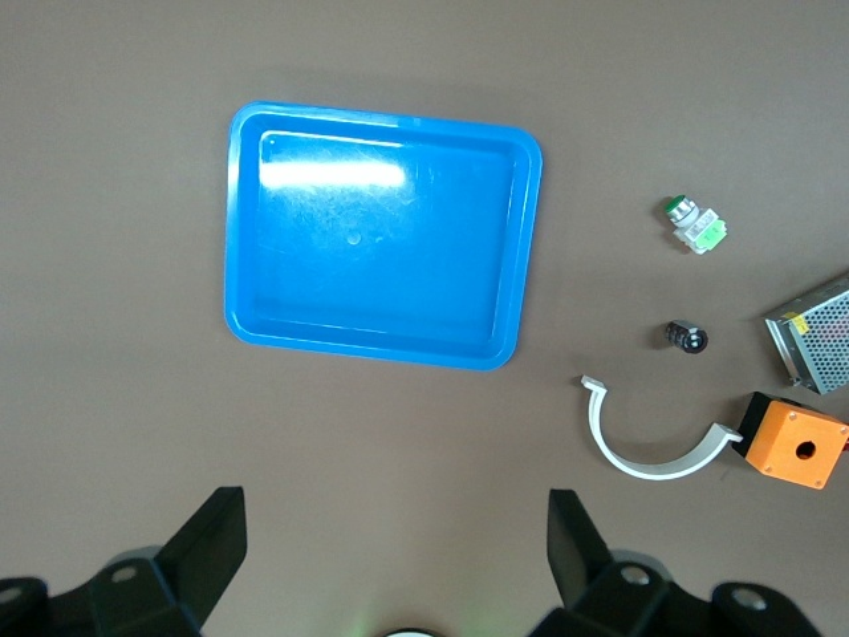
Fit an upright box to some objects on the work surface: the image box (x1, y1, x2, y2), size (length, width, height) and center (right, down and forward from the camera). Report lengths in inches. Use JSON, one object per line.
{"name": "green and white connector", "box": [665, 195, 727, 255], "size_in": [2.6, 1.6, 1.1], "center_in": [11.3, -4.1, 21.8]}
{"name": "small black cylinder", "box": [665, 320, 708, 354], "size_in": [1.2, 1.2, 1.9], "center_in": [11.3, 0.7, 22.4]}
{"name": "blue plastic tray", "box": [224, 102, 543, 370], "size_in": [13.0, 10.2, 1.0], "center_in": [-2.0, -3.4, 22.6]}

